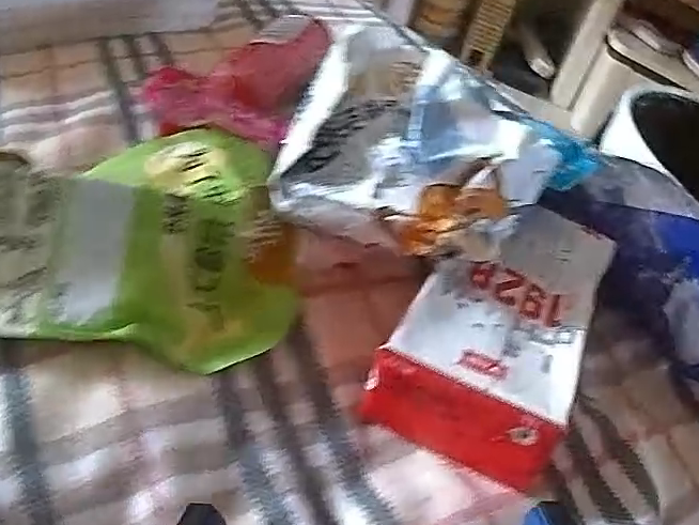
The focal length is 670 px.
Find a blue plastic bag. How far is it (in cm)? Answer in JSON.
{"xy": [687, 269], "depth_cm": 20.0}
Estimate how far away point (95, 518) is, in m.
0.14
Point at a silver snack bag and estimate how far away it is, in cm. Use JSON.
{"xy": [420, 141], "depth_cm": 15.4}
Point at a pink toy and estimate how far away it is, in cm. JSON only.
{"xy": [249, 77], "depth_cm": 22.3}
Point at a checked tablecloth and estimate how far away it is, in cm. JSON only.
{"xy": [110, 505], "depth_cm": 14.3}
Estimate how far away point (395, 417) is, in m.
0.17
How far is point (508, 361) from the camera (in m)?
0.17
